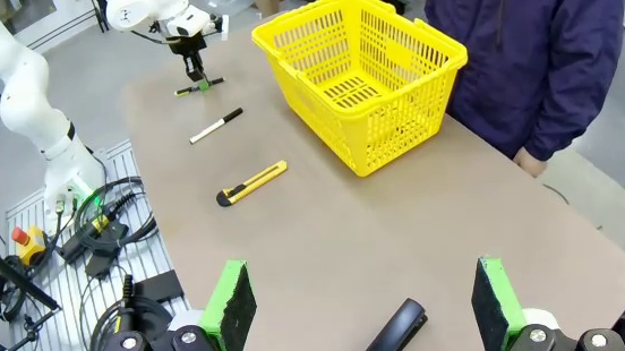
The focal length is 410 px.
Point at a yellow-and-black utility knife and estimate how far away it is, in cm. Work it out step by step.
Location: (253, 183)
Edges: (217, 202), (287, 167)
Size in pixels = √((287 − 217)² + (202 − 167)²) = 78 px
True size ≈ 14.4 cm
Distance from the camera = focal length × true size / size in pixels = 410 × 14.4 / 78 = 75.7 cm
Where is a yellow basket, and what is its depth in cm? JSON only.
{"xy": [359, 75], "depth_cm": 93.5}
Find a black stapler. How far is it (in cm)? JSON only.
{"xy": [392, 337], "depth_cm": 47.6}
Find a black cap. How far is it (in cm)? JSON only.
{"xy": [234, 114], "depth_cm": 87.9}
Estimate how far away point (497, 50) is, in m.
0.711
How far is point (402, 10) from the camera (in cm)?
302.8
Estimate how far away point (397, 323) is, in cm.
48.6
